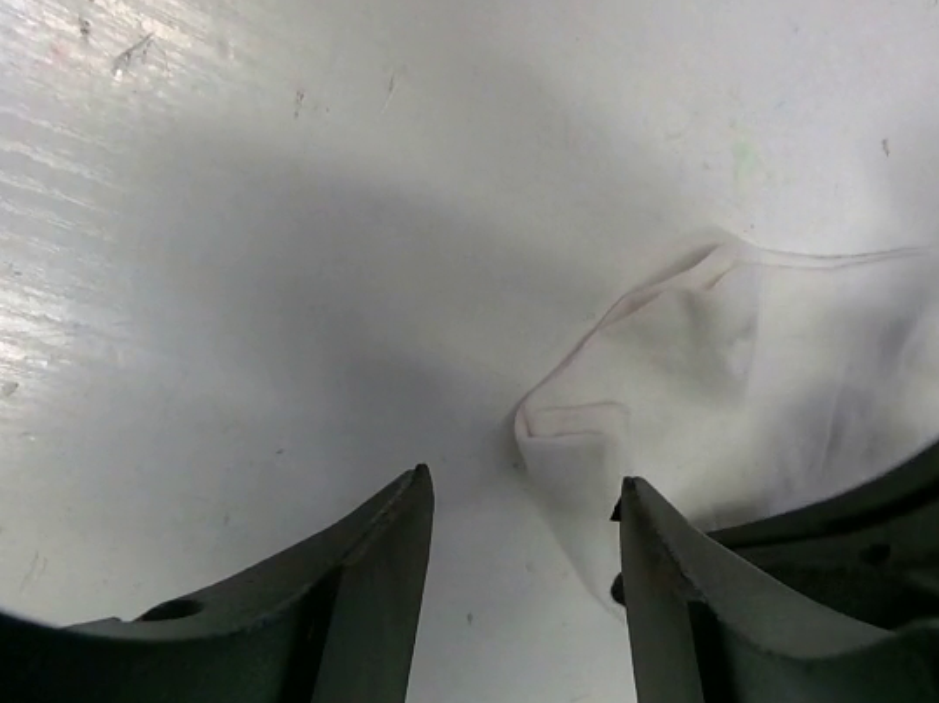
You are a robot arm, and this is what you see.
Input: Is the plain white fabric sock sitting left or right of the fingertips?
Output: Right.
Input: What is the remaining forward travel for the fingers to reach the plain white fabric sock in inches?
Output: Around 3.0in.
